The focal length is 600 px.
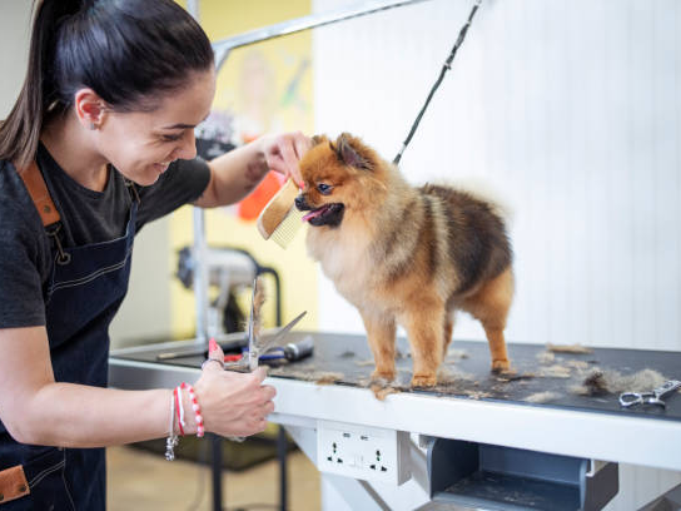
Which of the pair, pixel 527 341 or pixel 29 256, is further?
pixel 527 341

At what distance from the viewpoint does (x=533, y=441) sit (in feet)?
2.69

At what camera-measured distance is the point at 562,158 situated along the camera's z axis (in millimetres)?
1687

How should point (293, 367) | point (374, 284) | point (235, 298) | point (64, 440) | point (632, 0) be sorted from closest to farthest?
point (64, 440)
point (374, 284)
point (293, 367)
point (632, 0)
point (235, 298)

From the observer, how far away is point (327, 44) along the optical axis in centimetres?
215

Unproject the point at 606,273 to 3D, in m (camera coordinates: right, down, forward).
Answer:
(0.72, 0.05, 1.63)

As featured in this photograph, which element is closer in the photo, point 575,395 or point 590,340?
point 575,395

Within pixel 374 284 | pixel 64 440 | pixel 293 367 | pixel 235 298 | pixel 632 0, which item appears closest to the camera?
pixel 64 440

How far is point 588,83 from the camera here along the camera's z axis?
1.66m

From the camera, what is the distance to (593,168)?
1661mm

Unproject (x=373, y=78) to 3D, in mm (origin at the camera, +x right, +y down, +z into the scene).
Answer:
(104, -554, 1885)

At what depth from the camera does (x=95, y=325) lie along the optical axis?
1.05m

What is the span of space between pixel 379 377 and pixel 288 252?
2.32 m

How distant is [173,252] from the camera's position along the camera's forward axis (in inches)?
151

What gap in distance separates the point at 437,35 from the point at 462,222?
85 cm

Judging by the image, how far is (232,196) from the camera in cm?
137

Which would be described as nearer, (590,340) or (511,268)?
(511,268)

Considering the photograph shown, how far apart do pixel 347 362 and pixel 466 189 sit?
0.44 m

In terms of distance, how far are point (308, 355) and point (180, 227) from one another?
8.75 feet

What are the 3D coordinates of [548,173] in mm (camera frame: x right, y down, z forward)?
(585, -230, 1696)

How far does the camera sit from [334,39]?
83.0 inches

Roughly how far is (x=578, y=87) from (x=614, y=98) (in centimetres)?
10

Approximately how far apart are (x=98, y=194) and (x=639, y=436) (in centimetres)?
88
